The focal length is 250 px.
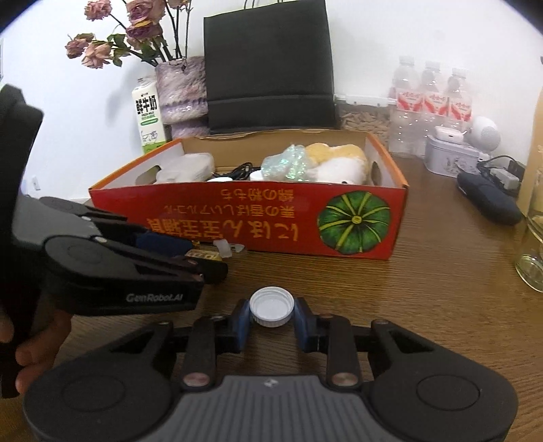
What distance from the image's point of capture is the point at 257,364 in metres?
0.142

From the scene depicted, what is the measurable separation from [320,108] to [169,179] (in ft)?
0.947

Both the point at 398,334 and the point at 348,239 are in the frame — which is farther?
the point at 348,239

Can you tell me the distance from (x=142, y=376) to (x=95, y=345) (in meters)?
0.151

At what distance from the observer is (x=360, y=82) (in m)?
0.441

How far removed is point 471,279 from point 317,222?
0.511 ft

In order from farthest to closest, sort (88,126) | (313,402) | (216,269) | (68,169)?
1. (68,169)
2. (88,126)
3. (216,269)
4. (313,402)

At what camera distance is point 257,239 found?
223mm

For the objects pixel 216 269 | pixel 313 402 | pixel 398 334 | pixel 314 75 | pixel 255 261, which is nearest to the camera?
pixel 313 402

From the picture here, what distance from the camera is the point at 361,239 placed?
0.654 ft

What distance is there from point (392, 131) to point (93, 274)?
540mm

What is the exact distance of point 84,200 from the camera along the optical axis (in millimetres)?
913

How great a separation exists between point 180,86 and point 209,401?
560mm

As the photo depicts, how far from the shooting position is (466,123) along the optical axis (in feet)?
1.206

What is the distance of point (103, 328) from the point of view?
166mm

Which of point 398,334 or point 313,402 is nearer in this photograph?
point 313,402

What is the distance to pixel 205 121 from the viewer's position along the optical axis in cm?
50.5

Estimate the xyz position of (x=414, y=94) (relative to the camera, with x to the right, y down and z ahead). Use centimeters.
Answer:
(28.5, -30.1, 37.7)

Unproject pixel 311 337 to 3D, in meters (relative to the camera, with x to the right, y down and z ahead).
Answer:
(0.016, 0.037, 0.096)

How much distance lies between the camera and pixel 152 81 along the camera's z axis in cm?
47.0

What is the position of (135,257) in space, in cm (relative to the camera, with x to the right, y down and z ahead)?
(-7.1, 0.6, 11.8)

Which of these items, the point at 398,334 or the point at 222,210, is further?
the point at 222,210

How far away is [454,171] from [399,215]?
0.328m
